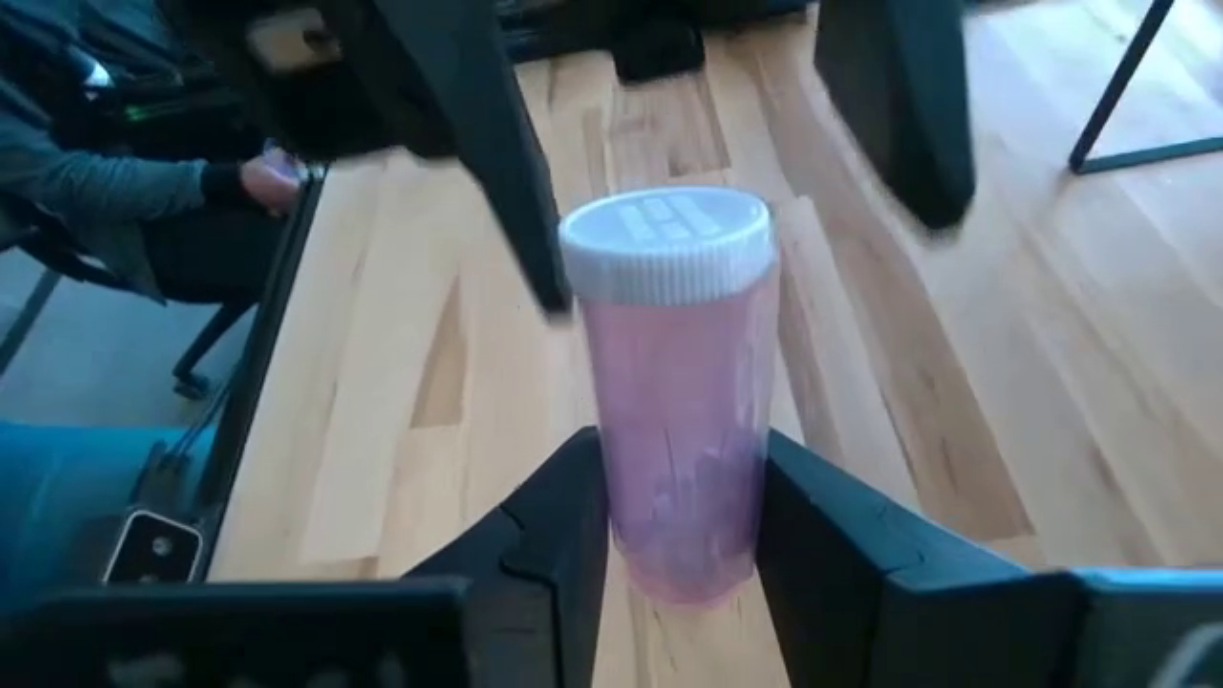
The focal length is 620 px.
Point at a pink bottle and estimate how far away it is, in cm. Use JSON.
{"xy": [669, 249], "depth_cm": 7.0}
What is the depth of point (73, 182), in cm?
56.8
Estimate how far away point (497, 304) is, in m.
0.39
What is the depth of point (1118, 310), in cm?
32.7
